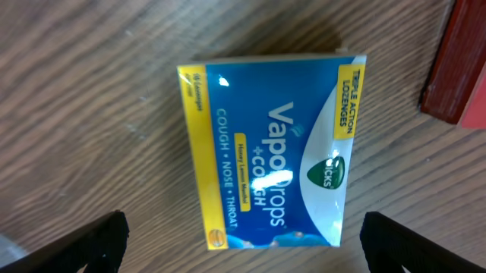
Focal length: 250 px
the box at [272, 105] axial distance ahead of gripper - 3 centimetres
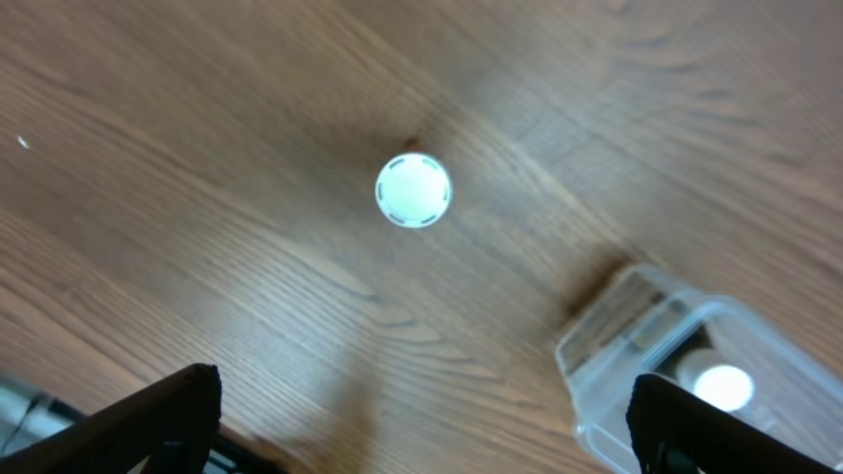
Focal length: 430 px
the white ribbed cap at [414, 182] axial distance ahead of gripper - 11 centimetres
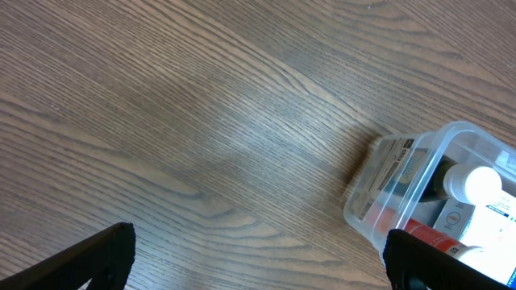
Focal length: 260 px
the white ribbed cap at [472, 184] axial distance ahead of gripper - 9 centimetres
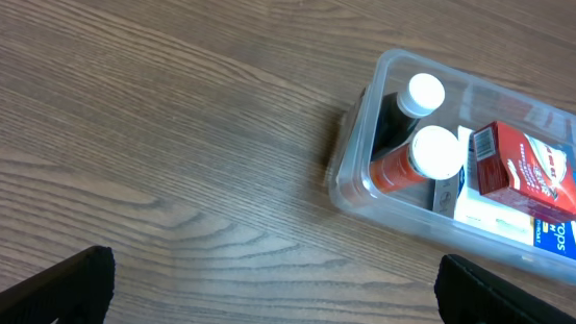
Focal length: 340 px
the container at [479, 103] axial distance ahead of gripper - 22 centimetres
